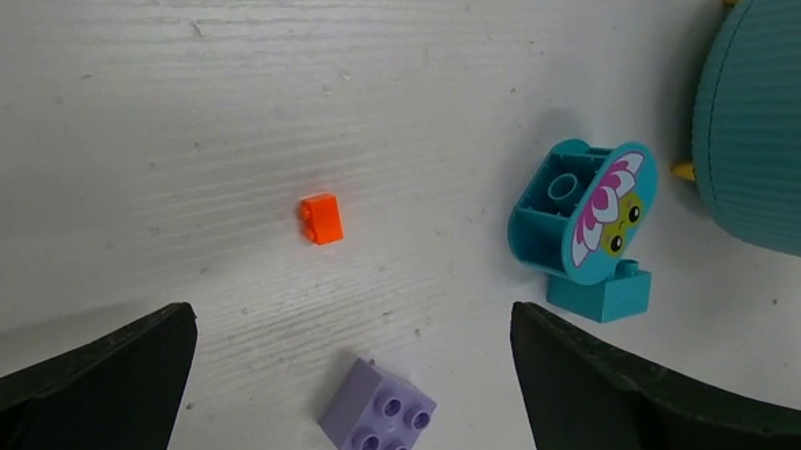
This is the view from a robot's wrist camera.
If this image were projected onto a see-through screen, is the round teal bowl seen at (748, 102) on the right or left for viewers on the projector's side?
Right.
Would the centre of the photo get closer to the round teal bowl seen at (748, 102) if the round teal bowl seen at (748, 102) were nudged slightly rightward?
No.
